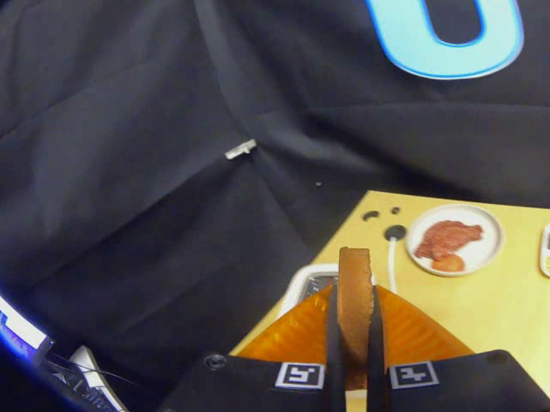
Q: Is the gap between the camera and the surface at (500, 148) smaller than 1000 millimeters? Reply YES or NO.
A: YES.
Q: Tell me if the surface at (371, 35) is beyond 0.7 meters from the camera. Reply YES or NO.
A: NO.
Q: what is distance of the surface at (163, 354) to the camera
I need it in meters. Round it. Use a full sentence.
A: The z-distance from the camera to the surface at (163, 354) is 0.77 meters.
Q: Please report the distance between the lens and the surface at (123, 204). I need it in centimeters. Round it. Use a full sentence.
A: The z-distance from the camera to the surface at (123, 204) is 69 centimeters.
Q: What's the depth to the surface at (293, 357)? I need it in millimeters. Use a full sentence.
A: The distance between the lens and the surface at (293, 357) is 87 millimeters.
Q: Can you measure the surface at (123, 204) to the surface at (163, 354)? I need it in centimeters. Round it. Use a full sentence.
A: The Euclidean distance from the surface at (123, 204) to the surface at (163, 354) measures 57 centimeters.
